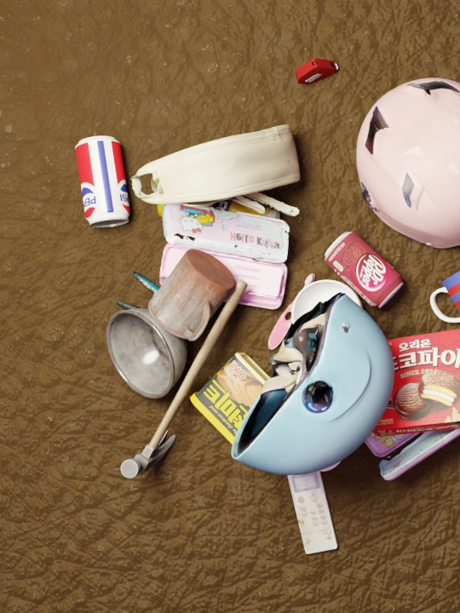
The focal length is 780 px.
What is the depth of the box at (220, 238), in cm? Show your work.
Opposite edges: (163, 252), (287, 271)
Actual size ~ 19.4 cm
Size in pixels = sqrt((287 - 163)**2 + (271 - 252)**2) = 125 px
Depth = focal length * actual size / size in pixels = 780 * 19.4 / 125 = 121.1 cm
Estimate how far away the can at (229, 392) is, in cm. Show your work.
Opposite edges: (209, 422), (263, 370)
Actual size ~ 11.4 cm
Size in pixels = sqrt((263 - 209)**2 + (422 - 370)**2) = 75 px
Depth = focal length * actual size / size in pixels = 780 * 11.4 / 75 = 118.6 cm
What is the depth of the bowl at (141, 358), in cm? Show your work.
Opposite edges: (108, 321), (178, 380)
Actual size ~ 14.1 cm
Size in pixels = sqrt((178 - 108)**2 + (380 - 321)**2) = 92 px
Depth = focal length * actual size / size in pixels = 780 * 14.1 / 92 = 119.5 cm
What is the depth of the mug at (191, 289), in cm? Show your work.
Opposite edges: (218, 260), (165, 330)
Actual size ~ 12.9 cm
Size in pixels = sqrt((218 - 165)**2 + (330 - 260)**2) = 88 px
Depth = focal length * actual size / size in pixels = 780 * 12.9 / 88 = 114.3 cm
